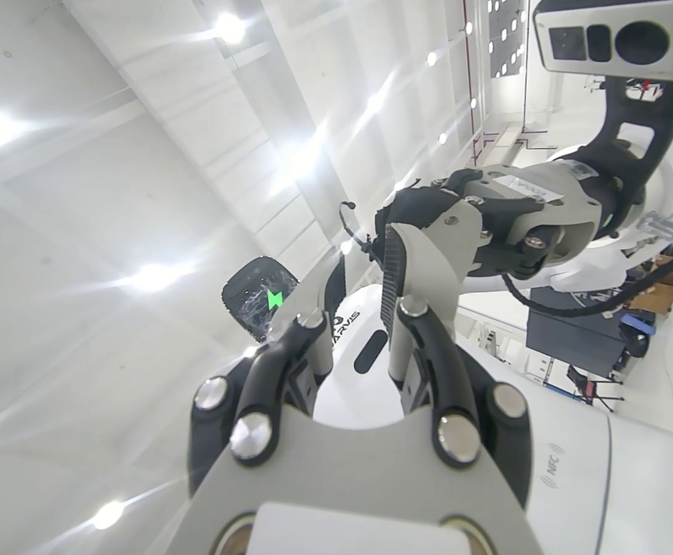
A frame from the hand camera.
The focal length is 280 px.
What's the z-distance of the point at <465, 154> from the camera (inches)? about 253.3 in
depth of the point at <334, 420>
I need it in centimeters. about 38.7 cm
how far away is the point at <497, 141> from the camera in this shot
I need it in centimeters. about 605.1 cm
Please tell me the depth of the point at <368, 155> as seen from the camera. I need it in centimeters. about 475.1 cm
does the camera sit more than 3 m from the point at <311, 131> yes
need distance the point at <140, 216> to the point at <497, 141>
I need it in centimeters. about 732.3 cm
